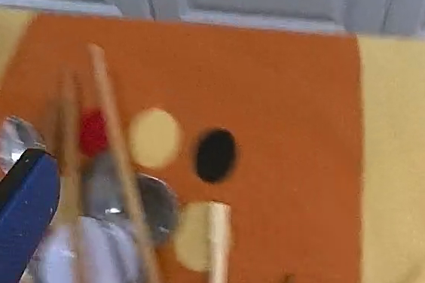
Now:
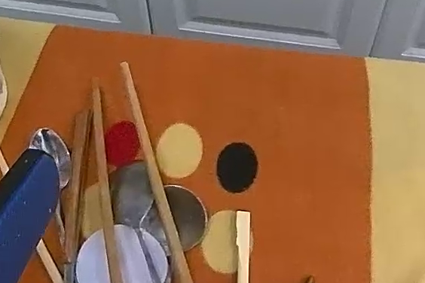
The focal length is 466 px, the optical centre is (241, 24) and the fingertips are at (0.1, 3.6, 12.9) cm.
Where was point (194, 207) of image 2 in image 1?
[167, 199]
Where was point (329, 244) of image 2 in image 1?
[315, 240]
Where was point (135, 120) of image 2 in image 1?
[105, 105]
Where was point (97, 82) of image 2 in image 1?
[70, 68]
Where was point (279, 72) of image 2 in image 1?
[264, 54]
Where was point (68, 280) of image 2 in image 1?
[34, 276]
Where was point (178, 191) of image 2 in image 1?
[151, 182]
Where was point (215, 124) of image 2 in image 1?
[194, 110]
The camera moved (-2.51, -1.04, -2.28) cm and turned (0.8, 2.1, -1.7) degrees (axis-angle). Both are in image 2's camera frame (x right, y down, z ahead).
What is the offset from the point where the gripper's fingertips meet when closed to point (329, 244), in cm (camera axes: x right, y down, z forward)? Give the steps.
In image 1: (315, 240)
Lens distortion: too large to triangulate
Depth: about 25.6 cm
Right of the camera: about 5.3 cm
Down from the camera: about 13.3 cm
From the fingertips = (right, down, depth) - fingertips = (5.3, 13.3, 25.6) - (0.1, 3.6, 12.9) = (5.2, 9.7, 12.7) cm
Would closing now pinch that exact spot? no
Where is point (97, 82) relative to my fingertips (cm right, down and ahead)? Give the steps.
In image 1: (70, 68)
Lens distortion: large, but it mostly cancels out here
Without the rotation = (70, 68) rotated by (-0.8, -2.1, 1.7) degrees = (49, 70)
Shift in x = 49 - 97 = -48 px
Pixels from centre = 49 - 241 = -192 px
Depth = (focal length * move right - pixels from centre * move ahead) / shift = (466 * (-2.51) - (-192) * (-2.28)) / (-48) = (-1169.66 - 437.76) / (-48) = -1607.42 / (-48) = 33.5 cm
Right of the camera: about -10.8 cm
Down from the camera: about 4.3 cm
From the fingertips = (right, down, depth) - fingertips = (-10.8, 4.3, 33.5) - (0.1, 3.6, 12.9) = (-10.9, 0.7, 20.6) cm
Would closing now pinch that exact spot? no
